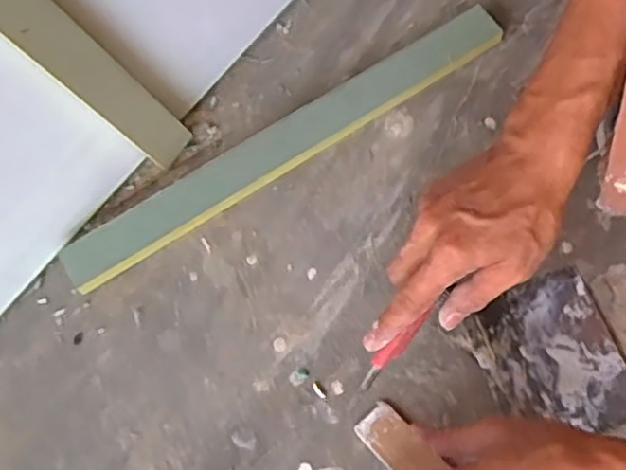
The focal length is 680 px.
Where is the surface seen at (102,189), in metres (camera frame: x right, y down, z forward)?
(-0.166, -0.037, 0.561)

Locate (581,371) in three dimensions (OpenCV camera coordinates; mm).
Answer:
(197, 100, 490)

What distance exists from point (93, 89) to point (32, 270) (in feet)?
0.49

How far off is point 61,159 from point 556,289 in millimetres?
385

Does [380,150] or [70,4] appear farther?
[380,150]

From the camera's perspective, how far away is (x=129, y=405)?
511mm

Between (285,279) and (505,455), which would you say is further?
(285,279)

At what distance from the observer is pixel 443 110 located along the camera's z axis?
577 millimetres

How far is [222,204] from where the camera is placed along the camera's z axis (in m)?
0.55

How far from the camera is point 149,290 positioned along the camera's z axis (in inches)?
21.25

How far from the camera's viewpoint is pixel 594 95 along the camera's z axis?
396 millimetres

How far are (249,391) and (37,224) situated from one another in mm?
203

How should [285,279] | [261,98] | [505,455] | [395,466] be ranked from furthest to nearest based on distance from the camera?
1. [261,98]
2. [285,279]
3. [395,466]
4. [505,455]

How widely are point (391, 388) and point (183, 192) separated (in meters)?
0.22

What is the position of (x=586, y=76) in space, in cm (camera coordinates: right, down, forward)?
(16.5, -9.6, 39.7)

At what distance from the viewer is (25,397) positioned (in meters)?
0.52

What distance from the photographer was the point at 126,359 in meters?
0.52

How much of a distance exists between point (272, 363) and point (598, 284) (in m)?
0.25

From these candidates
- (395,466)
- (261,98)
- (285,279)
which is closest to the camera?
(395,466)

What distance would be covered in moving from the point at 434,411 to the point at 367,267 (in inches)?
4.64

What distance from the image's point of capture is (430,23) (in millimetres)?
604

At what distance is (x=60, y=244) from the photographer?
0.55 metres

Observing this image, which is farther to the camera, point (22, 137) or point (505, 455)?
point (22, 137)
